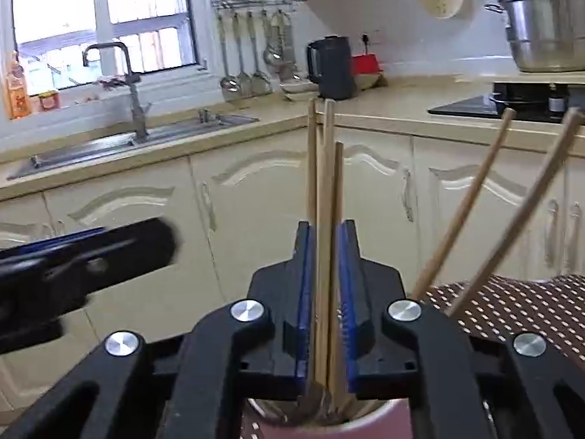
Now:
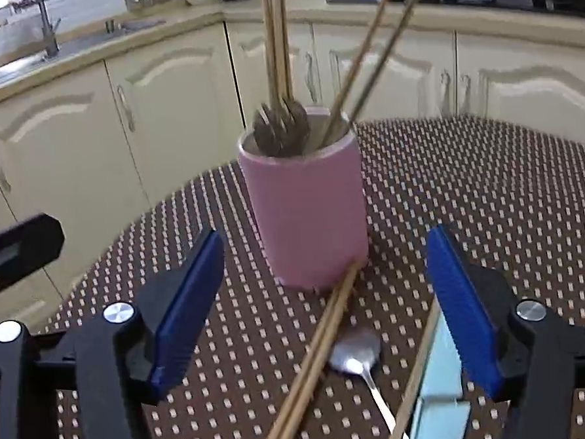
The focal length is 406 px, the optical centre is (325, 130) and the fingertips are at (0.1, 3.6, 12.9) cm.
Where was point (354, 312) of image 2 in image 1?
out of view
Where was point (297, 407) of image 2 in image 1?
out of view
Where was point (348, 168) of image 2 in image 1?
[391, 430]
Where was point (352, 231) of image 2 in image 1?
out of view
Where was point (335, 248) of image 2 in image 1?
out of view
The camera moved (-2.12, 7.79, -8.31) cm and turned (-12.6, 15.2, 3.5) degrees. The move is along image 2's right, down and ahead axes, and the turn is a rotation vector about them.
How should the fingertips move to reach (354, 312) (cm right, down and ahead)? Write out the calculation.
Same point in image 1: out of view, so can't triangulate
Estimated depth ≈ 25.5 cm
Right of the camera ≈ 1.9 cm
Down from the camera ≈ 12.4 cm
From the fingertips = (right, down, depth) − fingertips = (1.9, 12.4, 25.5) − (0.1, 3.6, 12.9) = (1.8, 8.8, 12.6) cm
Would the fingertips close on that exact spot? no
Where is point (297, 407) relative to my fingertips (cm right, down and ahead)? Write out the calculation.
Same point in image 1: out of view, so can't triangulate
Estimated depth ≈ 18.4 cm
Right of the camera ≈ -1.5 cm
Down from the camera ≈ 15.3 cm
From the fingertips = (right, down, depth) − fingertips = (-1.5, 15.3, 18.4) − (0.1, 3.6, 12.9) = (-1.6, 11.7, 5.5) cm
Would the fingertips close on that exact spot? no
